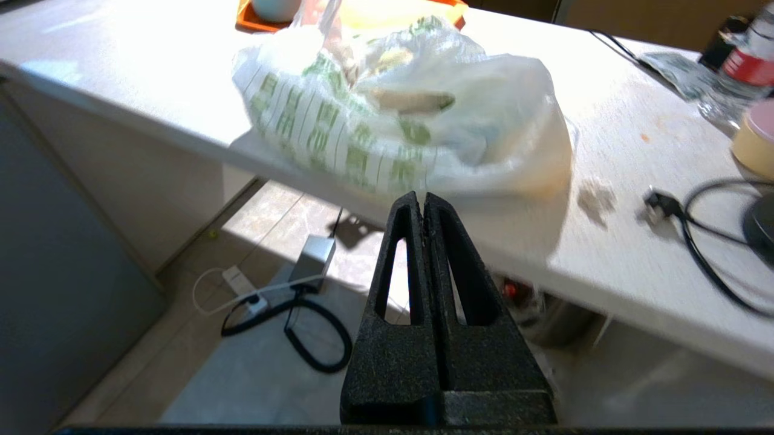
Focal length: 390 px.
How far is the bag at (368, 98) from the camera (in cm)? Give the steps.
Actual span ≈ 35.7 cm
Endpoints: (233, 75), (568, 134)
Span in pixels = √((568 - 233)² + (134 - 75)²) = 340 px
Distance from the camera = focal length · actual span / span in pixels = 390 · 35.7 / 340 = 41.0 cm
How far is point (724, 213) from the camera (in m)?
0.438
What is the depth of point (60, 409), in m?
0.994
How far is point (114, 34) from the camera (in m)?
0.728
